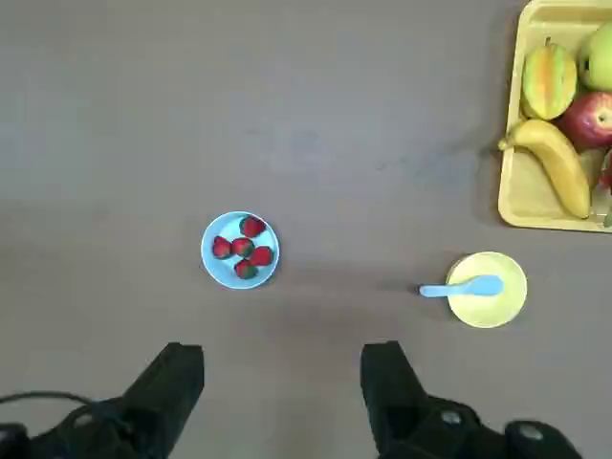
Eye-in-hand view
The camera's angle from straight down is 6°.
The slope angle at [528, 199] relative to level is 1°.
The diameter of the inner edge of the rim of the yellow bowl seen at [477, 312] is 10.8 centimetres.
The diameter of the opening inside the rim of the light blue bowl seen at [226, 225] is 10.6 centimetres.
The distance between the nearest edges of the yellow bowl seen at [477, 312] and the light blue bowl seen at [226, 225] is 25.8 centimetres.
